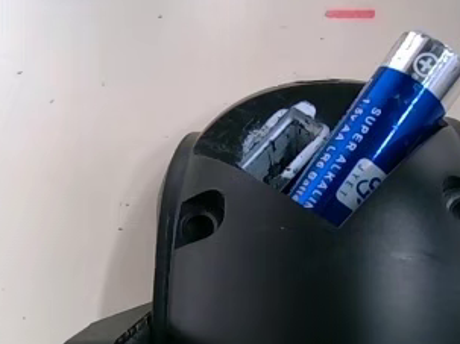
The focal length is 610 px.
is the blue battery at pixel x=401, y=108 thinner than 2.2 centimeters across Yes.
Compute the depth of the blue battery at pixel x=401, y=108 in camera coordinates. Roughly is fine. 9 centimeters.
